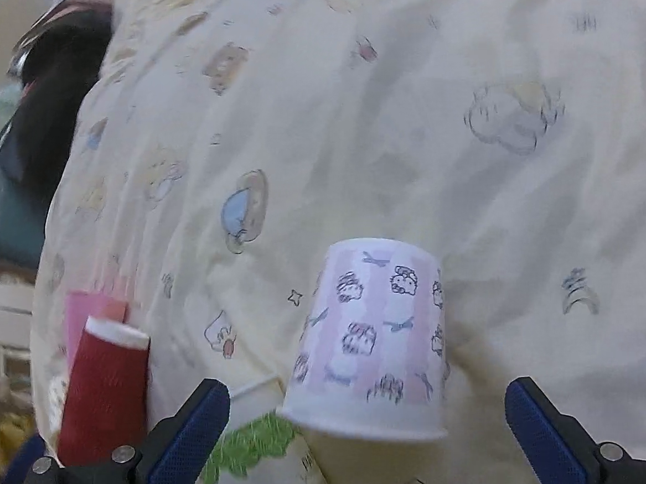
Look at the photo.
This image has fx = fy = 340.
Q: The lilac-striped cup seen at (376, 344) — how wide is it in reality?
a. 54 millimetres b. 114 millimetres c. 25 millimetres
A: a
Q: Tell me the distance between the camera and the lilac-striped cup seen at (376, 344).
a. 15 millimetres b. 58 millimetres c. 30 millimetres d. 114 millimetres
A: d
